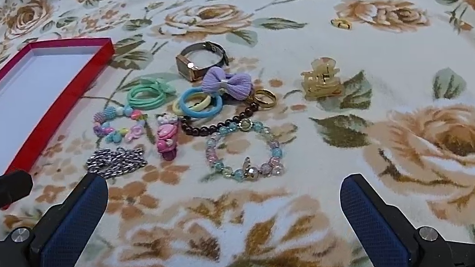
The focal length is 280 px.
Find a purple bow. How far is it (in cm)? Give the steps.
Location: (236, 84)
Opposite edges: (204, 77), (251, 88)
Apparent size = sqrt((251 - 204)**2 + (88 - 77)**2) = 48 px
Physical size ~ 5.1 cm
Depth = focal length * physical size / apparent size = 280 * 5.1 / 48 = 29.8 cm
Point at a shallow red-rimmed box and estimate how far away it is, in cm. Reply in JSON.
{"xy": [15, 115], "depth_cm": 32.7}
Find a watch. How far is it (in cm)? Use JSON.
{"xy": [188, 70], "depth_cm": 31.6}
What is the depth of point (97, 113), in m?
0.293
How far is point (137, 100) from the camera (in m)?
0.299
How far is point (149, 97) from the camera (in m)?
0.310
